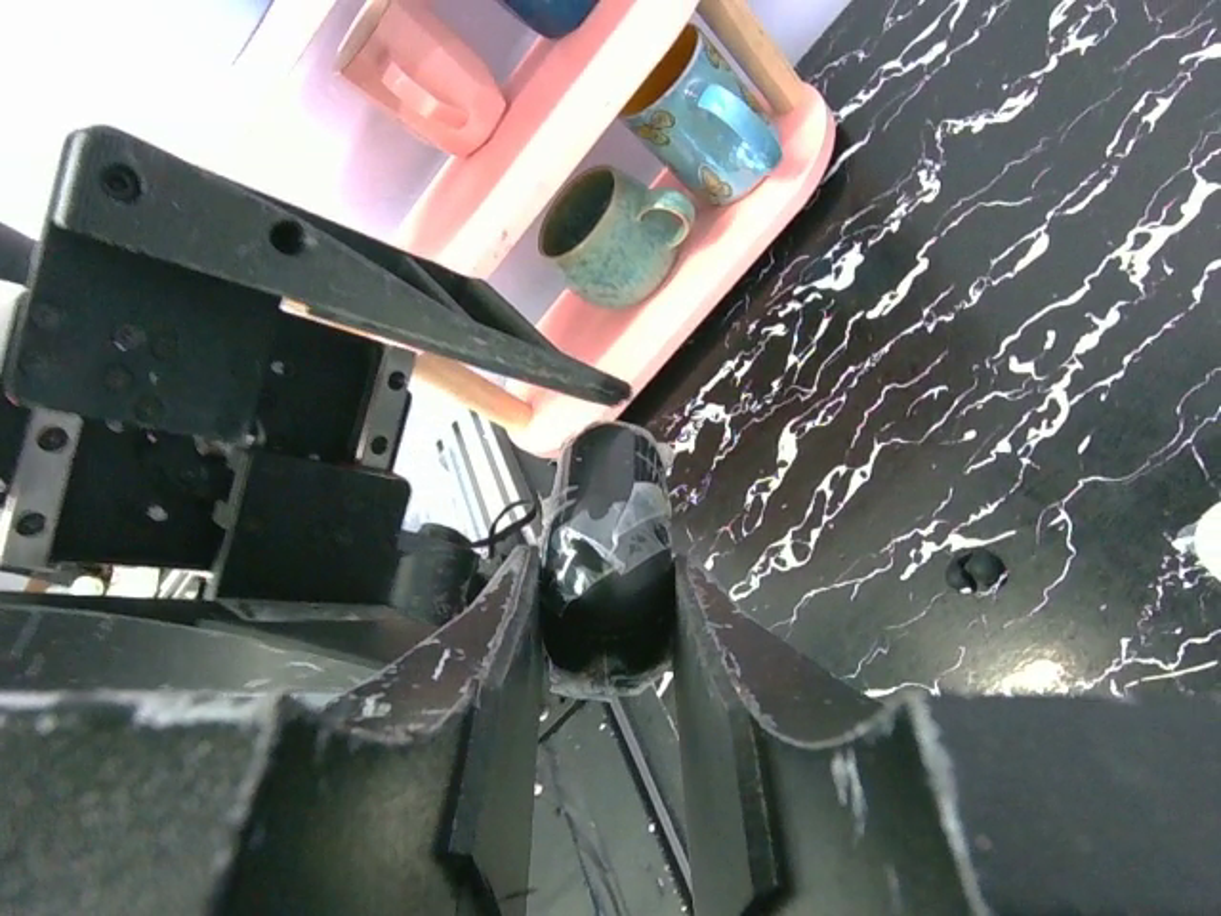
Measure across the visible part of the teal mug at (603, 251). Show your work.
Actual span ~ 10.1 cm
Edge pixels: (583, 297), (635, 180)
Apparent span = sqrt((635 - 583)**2 + (297 - 180)**2) = 128 px
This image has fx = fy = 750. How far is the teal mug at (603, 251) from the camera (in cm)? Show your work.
Distance = focal length * actual span / apparent span = 750 * 10.1 / 128 = 59.2 cm
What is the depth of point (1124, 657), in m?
0.334
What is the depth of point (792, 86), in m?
0.594
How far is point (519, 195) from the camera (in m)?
0.505
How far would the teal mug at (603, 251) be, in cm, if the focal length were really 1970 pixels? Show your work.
Distance = focal length * actual span / apparent span = 1970 * 10.1 / 128 = 155.4 cm
